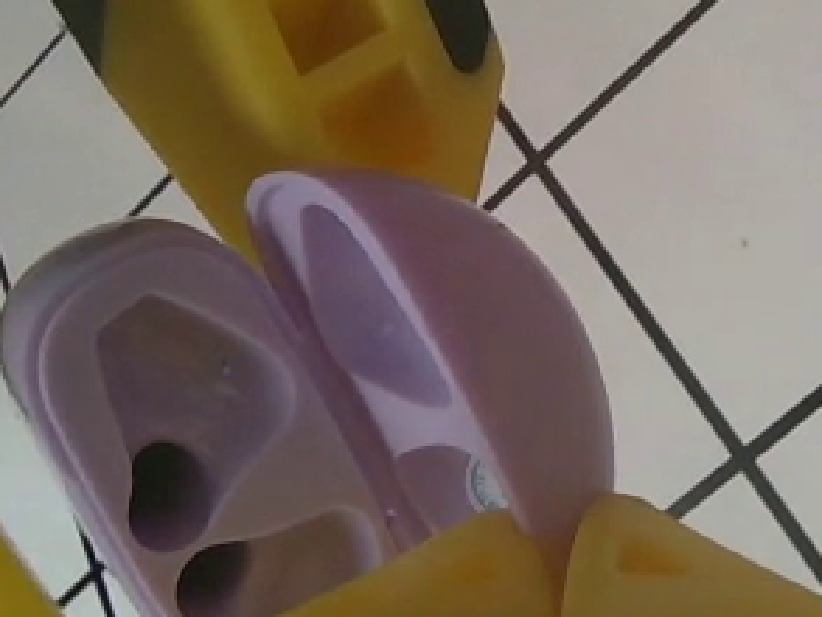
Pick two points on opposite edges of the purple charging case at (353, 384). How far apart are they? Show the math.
Actual size ≈ 4.2 cm
Edges: (52, 460), (583, 326)
Apparent size = √((583 - 52)² + (460 - 326)²) = 548 px
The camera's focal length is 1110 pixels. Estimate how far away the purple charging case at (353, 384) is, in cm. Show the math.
Depth = focal length × actual size / apparent size = 1110 × 4.2 / 548 = 8.5 cm
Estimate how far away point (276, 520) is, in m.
0.094
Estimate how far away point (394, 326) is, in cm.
8.9
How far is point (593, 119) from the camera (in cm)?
30.8
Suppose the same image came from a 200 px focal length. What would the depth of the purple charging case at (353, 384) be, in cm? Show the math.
Depth = focal length × actual size / apparent size = 200 × 4.2 / 548 = 1.5 cm
